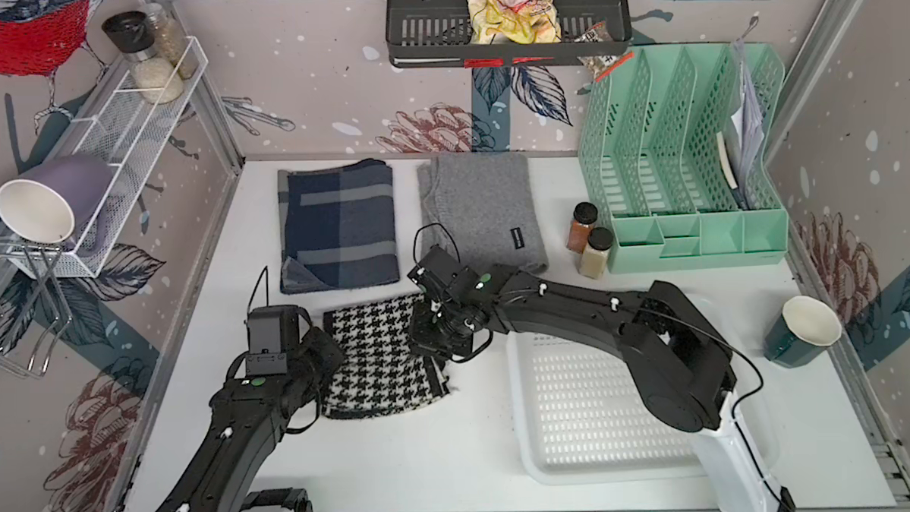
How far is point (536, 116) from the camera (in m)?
1.230
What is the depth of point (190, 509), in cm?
45.6
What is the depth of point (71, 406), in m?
0.787
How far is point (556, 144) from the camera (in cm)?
126.7
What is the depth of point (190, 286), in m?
1.090
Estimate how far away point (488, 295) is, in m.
0.685
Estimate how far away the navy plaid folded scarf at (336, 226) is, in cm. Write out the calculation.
Physical span ≈ 22.9 cm
Endpoints: (278, 230), (395, 222)
Span in pixels = sqrt((395 - 278)^2 + (230 - 222)^2) = 117 px
Focal length ≈ 550 px
Distance from the camera = focal length * physical span / span in pixels = 550 * 22.9 / 117 = 107.6 cm
